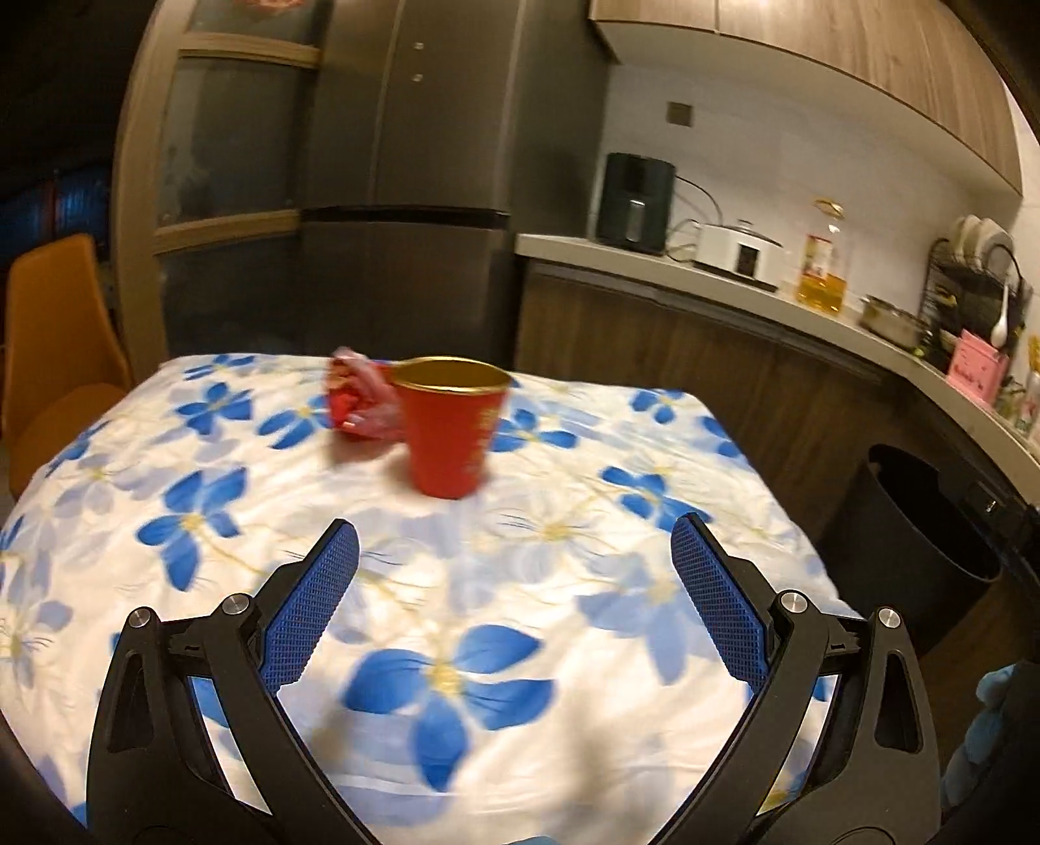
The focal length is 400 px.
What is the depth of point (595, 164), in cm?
116.8
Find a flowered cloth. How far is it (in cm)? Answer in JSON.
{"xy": [514, 673], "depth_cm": 16.4}
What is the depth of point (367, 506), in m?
0.252
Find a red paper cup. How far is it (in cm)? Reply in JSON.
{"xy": [449, 397], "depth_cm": 23.4}
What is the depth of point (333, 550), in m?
0.093
